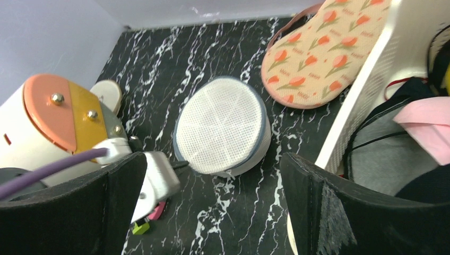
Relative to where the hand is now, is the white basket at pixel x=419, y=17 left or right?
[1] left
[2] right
2
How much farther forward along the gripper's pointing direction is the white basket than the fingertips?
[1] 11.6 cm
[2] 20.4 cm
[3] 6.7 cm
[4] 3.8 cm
2
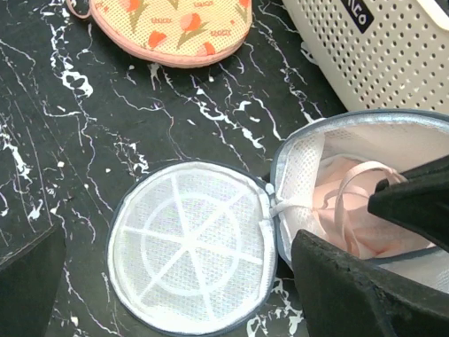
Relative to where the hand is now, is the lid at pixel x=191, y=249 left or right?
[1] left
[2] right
2
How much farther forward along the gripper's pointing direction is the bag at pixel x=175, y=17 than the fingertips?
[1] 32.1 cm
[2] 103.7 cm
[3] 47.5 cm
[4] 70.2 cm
1
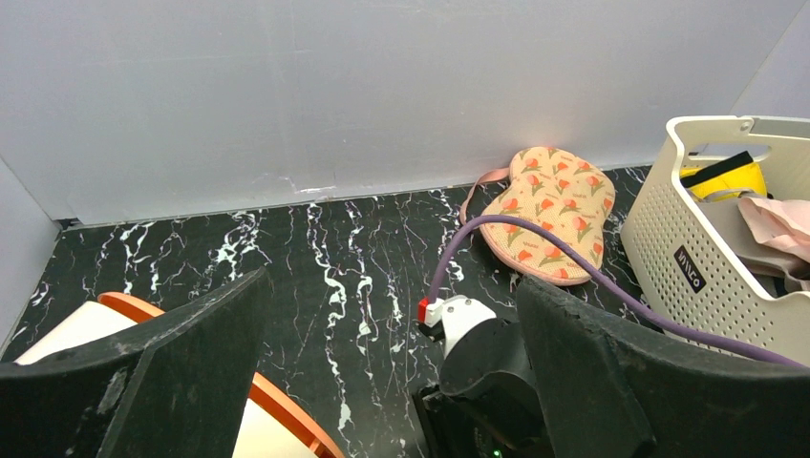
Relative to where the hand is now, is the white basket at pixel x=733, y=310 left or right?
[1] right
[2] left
1
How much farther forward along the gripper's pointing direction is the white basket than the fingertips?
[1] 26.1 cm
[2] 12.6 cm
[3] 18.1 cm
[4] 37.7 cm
2
